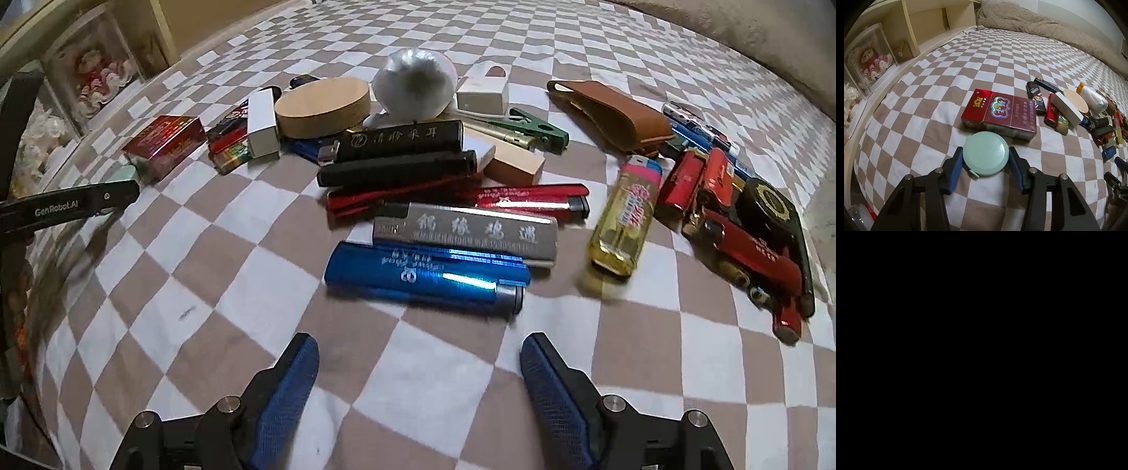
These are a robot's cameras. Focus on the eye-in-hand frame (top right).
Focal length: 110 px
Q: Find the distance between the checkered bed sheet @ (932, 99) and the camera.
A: 17 centimeters
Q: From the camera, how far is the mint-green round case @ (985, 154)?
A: 11 centimeters
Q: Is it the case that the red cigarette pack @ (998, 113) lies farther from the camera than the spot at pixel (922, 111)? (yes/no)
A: no
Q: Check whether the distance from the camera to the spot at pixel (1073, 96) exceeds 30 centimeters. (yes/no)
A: no
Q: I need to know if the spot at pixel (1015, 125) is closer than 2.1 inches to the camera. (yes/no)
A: no
